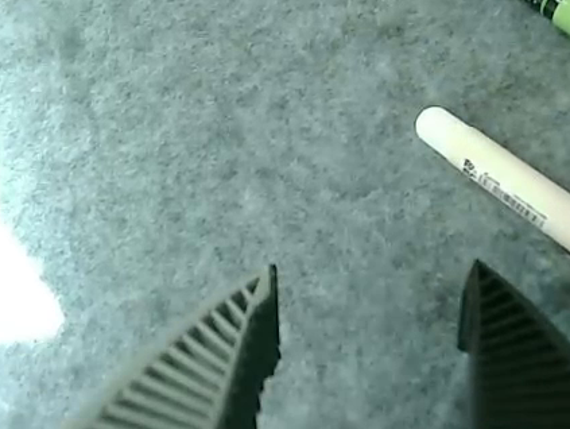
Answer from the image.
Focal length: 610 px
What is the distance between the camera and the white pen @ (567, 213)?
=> 14 cm.
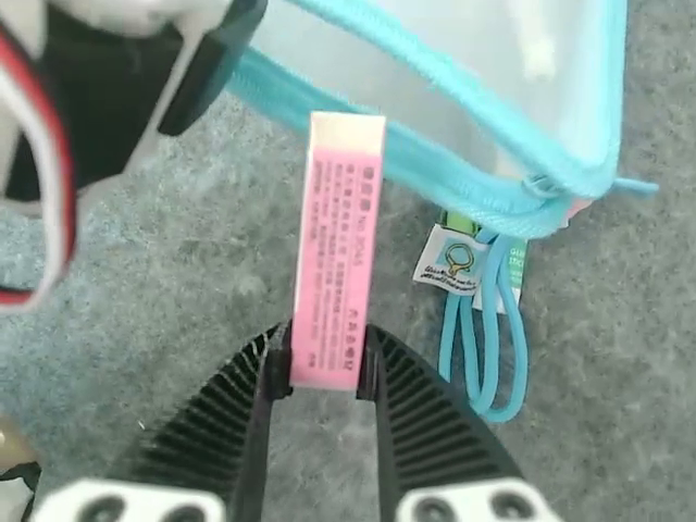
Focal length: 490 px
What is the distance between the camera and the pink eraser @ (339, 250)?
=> 12 cm.
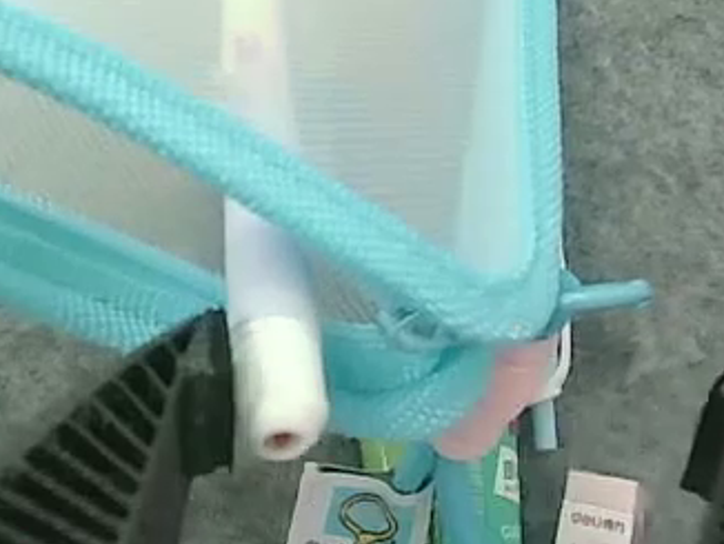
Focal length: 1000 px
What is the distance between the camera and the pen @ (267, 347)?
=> 13 cm.
